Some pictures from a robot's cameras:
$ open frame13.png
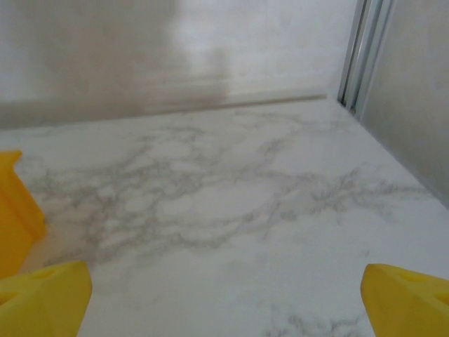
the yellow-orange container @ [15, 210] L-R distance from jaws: left: 6.8 in
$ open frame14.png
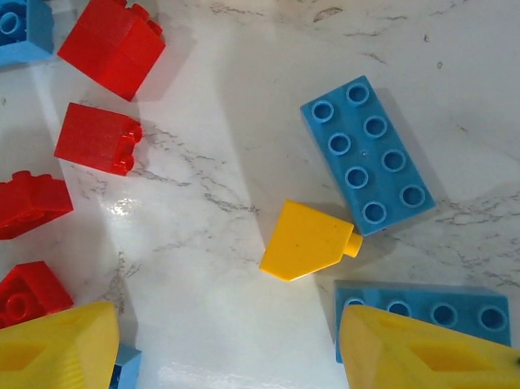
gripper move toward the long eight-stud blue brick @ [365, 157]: right: 2.2 in, then up: 0.7 in, then forward: 2.9 in
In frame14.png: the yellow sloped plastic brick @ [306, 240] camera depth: 5.7 in
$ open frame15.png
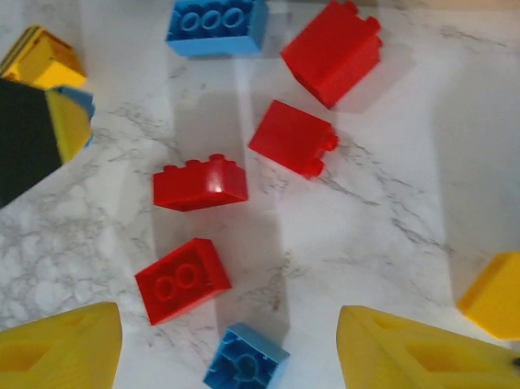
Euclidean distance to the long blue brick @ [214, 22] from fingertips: 8.0 in
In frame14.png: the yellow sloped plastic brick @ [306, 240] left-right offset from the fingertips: right: 1.2 in
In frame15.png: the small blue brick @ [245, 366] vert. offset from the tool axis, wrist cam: down: 3.7 in
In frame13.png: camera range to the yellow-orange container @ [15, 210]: 8.9 in
